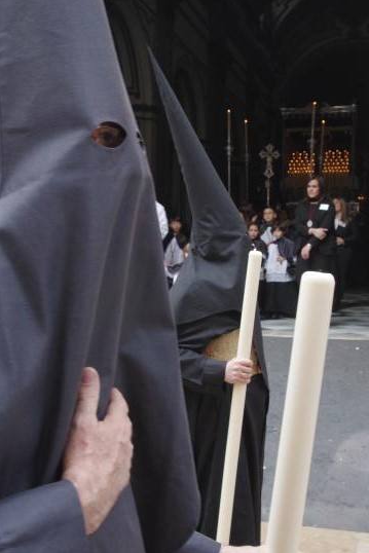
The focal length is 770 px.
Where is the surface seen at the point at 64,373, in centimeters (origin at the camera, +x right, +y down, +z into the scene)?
(-15, 12, 99)

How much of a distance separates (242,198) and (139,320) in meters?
18.3

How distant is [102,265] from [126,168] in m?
0.15

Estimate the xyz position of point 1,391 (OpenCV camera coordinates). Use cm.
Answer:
(-22, 14, 92)

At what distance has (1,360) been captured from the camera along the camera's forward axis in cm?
94

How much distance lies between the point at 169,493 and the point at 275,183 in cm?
2079

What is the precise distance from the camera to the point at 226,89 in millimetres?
18797

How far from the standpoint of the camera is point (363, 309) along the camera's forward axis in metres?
10.7

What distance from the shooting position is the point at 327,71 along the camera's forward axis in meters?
25.4

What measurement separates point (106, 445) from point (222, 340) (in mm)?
2509

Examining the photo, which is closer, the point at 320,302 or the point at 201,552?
the point at 320,302

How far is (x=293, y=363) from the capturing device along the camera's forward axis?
1.09 meters

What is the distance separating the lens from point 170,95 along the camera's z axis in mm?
3156

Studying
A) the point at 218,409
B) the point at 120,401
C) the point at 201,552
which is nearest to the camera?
the point at 120,401

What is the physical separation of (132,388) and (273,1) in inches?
825

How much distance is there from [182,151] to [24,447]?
2.44m

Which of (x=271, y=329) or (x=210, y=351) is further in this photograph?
(x=271, y=329)

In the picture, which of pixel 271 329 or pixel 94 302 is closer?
pixel 94 302

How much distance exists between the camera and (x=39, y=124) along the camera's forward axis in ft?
3.41

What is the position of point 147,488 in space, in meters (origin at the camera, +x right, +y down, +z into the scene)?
(-0.06, 0.36, 1.29)

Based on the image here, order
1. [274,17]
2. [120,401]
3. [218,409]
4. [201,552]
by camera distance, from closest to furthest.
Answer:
[120,401] < [201,552] < [218,409] < [274,17]

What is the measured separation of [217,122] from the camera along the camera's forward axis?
17.6m

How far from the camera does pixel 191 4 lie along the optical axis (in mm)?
15300
